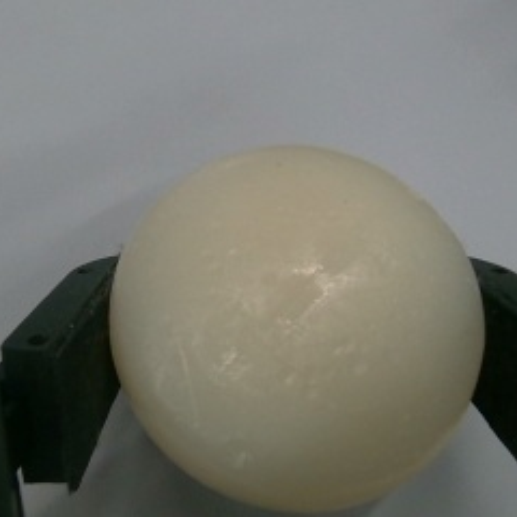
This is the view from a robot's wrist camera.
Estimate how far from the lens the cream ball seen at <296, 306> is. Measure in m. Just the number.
0.07
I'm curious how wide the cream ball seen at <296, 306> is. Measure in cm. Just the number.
6
